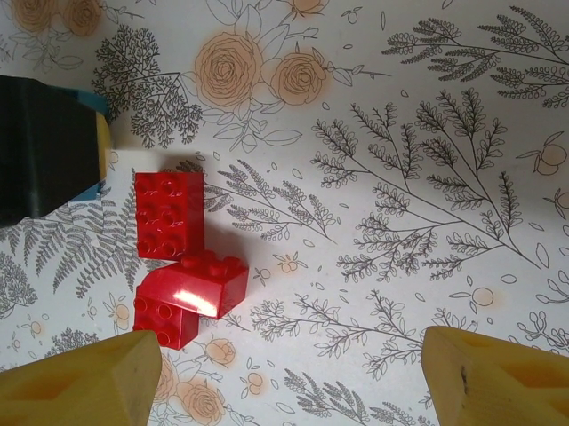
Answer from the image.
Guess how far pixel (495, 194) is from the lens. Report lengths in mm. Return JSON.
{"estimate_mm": 156}

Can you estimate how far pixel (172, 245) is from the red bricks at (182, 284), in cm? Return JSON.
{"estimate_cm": 2.4}

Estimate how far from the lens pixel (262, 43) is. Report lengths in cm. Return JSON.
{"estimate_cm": 18.1}

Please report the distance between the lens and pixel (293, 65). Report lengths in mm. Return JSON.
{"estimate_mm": 177}

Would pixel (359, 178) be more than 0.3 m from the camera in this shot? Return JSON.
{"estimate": false}

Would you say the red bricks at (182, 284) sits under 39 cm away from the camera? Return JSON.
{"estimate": true}

